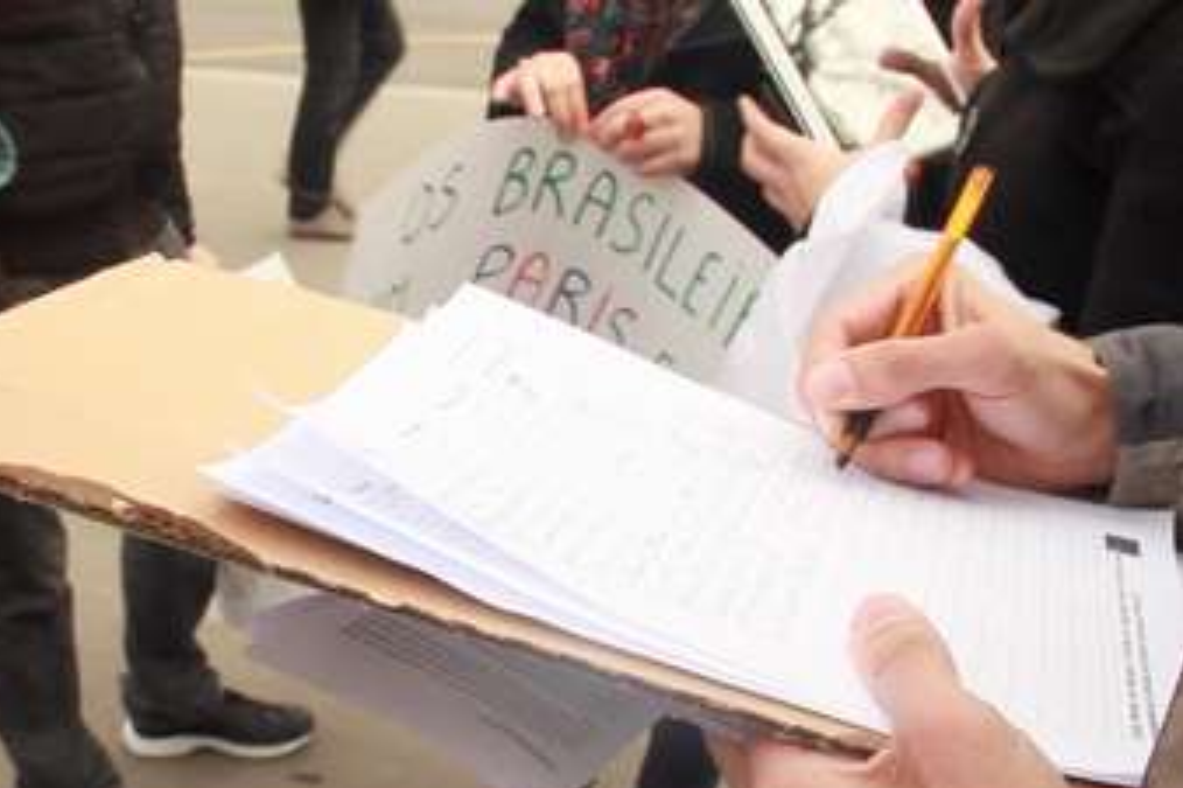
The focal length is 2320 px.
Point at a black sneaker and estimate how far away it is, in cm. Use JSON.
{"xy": [225, 730], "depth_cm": 343.8}
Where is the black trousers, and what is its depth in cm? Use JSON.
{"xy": [43, 642], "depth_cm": 290.3}
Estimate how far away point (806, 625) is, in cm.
162.2
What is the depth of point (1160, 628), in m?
1.688
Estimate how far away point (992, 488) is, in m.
1.846
